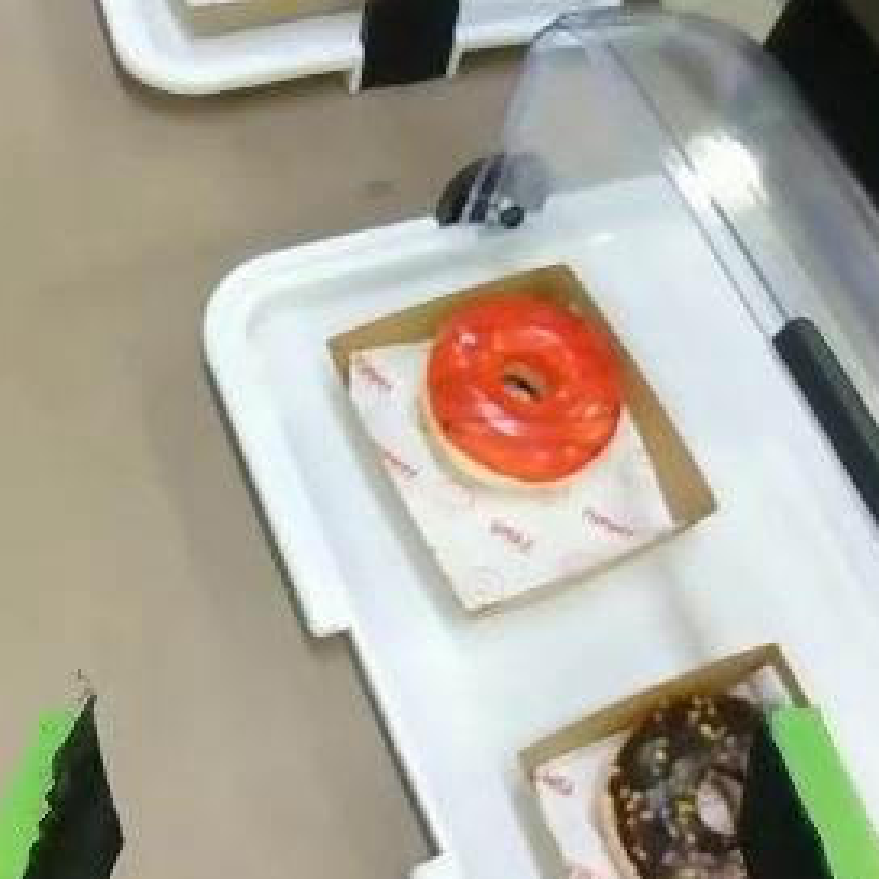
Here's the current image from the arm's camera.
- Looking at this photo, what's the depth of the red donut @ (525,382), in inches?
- 21.1 inches
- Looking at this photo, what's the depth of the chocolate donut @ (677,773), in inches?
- 17.2 inches
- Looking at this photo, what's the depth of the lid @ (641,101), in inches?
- 16.2 inches
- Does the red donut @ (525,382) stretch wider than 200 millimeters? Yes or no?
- No
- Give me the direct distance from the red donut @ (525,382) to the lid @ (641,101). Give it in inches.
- 6.4 inches
